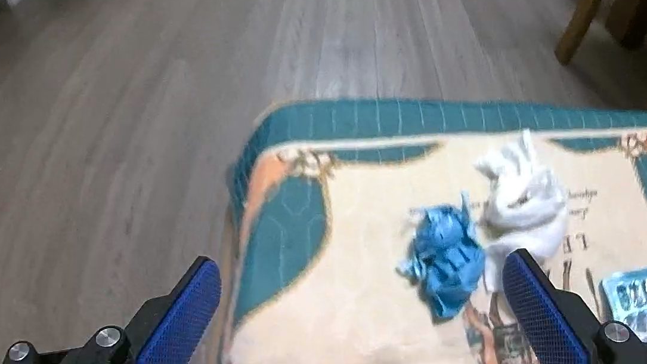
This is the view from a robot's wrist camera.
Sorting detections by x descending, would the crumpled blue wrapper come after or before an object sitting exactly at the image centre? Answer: Before
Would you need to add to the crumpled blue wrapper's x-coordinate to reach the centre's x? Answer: No
